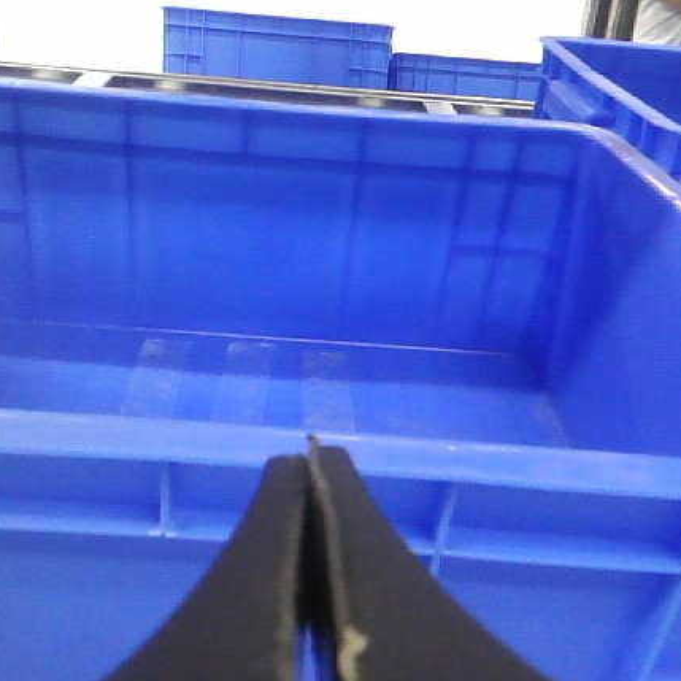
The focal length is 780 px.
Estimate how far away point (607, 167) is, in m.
0.411
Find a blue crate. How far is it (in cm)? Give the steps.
Location: (208, 43)
Opposite edges: (165, 39), (389, 57)
Size in the image = √((389 − 165)² + (57 − 39)²) = 225 px
Actual size ≈ 32.9 cm
Depth = focal length × actual size ÷ size in the image = 780 × 32.9 ÷ 225 = 114.1 cm
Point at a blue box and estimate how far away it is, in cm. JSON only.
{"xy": [511, 80], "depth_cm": 130.5}
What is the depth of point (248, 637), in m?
0.070
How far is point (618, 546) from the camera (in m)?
0.192
